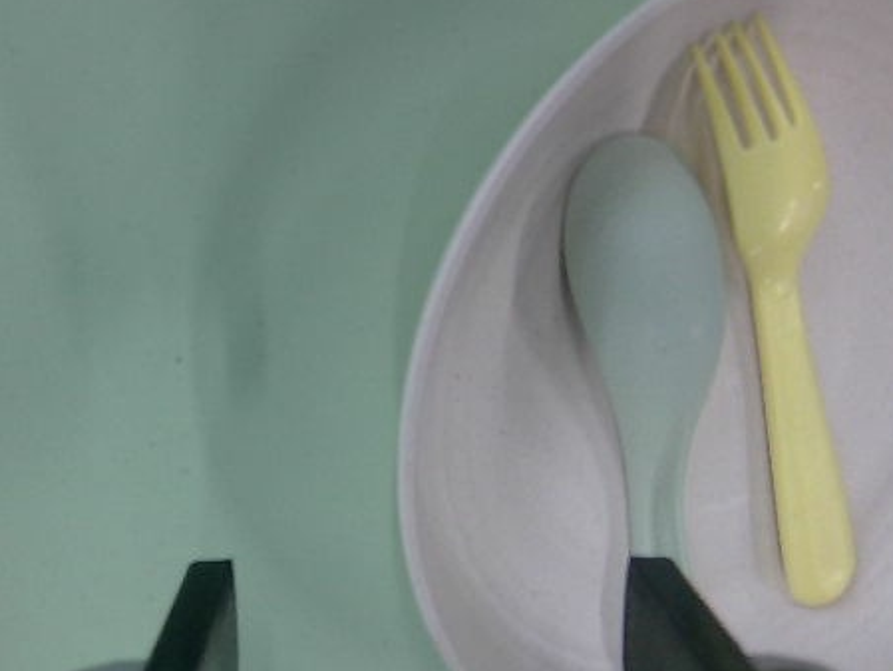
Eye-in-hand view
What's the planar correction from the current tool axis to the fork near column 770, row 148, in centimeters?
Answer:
7.1 right, 7.8 up
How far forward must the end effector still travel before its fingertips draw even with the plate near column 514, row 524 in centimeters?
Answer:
6.1
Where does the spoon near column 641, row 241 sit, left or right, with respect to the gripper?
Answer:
right
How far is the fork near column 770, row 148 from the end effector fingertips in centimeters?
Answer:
11.7
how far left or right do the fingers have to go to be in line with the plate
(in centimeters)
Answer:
2.3 right
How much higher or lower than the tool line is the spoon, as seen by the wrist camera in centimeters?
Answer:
6.0 up
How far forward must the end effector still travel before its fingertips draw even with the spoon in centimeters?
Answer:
4.4
